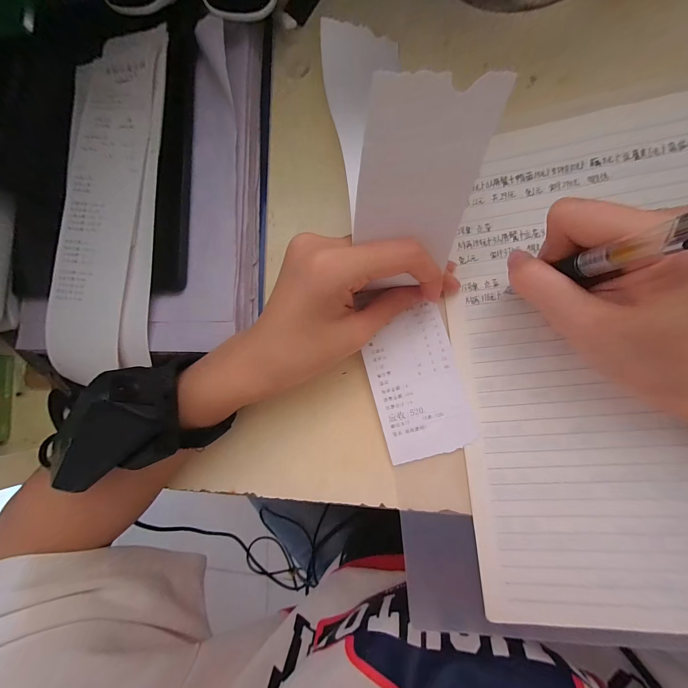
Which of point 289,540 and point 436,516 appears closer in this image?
point 436,516

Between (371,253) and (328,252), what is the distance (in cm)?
2.0

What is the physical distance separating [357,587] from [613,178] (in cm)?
37.8

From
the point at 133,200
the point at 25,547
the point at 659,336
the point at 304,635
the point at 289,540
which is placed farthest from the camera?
the point at 289,540

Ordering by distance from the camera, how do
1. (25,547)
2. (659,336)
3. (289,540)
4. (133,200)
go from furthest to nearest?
(289,540) > (133,200) > (25,547) > (659,336)

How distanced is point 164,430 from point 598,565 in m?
0.24

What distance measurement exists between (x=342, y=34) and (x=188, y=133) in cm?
12.6

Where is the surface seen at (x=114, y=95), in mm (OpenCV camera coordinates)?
(-167, -180, 223)

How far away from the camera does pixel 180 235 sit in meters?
0.22

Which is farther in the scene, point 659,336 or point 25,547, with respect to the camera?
point 25,547

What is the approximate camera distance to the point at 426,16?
212 mm

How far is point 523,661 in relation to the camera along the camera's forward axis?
0.18 m

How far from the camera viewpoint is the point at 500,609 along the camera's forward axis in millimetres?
174

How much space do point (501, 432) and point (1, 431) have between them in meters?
0.38

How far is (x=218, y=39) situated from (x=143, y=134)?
82 millimetres

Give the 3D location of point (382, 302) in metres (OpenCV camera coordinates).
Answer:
(0.022, -0.024, 0.178)

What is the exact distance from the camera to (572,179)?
185 mm

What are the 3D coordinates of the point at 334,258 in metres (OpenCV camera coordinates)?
(-0.005, -0.039, 0.141)

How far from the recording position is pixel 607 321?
12.8cm

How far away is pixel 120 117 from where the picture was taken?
0.22 metres

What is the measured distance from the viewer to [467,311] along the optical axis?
0.19 m

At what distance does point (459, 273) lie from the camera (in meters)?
0.20

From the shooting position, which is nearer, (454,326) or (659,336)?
(659,336)
